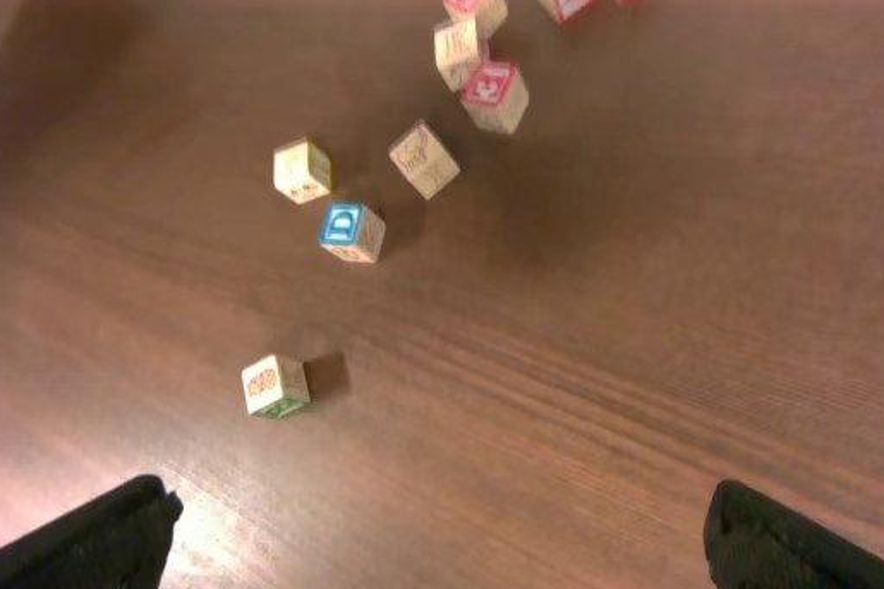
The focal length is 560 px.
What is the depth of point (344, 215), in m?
0.375
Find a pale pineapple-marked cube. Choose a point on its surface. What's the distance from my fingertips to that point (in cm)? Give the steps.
Where the fingertips would meet: pixel (435, 506), depth ≈ 9.5 cm
Pale pineapple-marked cube: pixel (301, 160), depth ≈ 40.7 cm
Ahead = object depth - fingertip depth = 40.7 - 9.5 = 31.2 cm
Right of the fingertips ≈ -9.9 cm
Down from the fingertips ≈ -13.8 cm
Total distance = sqrt(ahead^2 + right^2 + down^2) = sqrt(31.2^2 + (-9.9)^2 + (-13.8)^2) = 35.5 cm
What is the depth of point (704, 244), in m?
0.300
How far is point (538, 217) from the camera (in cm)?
34.7
